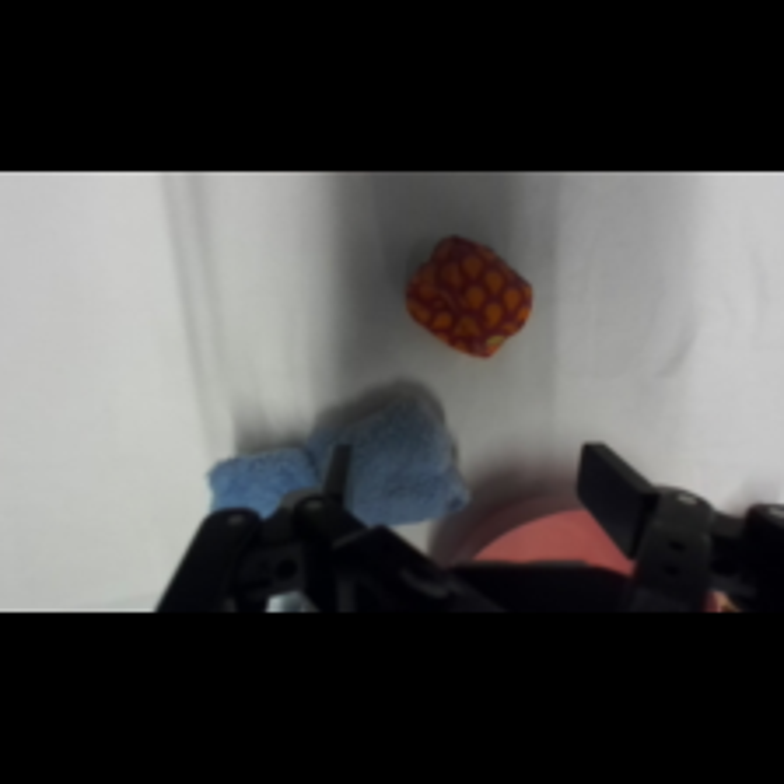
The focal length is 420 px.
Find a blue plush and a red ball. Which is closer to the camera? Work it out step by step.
Blue plush: pixel (376, 463), depth ≈ 25.4 cm
Red ball: pixel (470, 295), depth ≈ 23.0 cm
Depths: 23.0 < 25.4
Closer to the camera: red ball
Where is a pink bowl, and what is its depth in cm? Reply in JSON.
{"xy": [544, 533], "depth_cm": 31.2}
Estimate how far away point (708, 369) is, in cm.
29.0
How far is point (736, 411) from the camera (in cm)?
29.7
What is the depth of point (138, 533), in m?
0.319
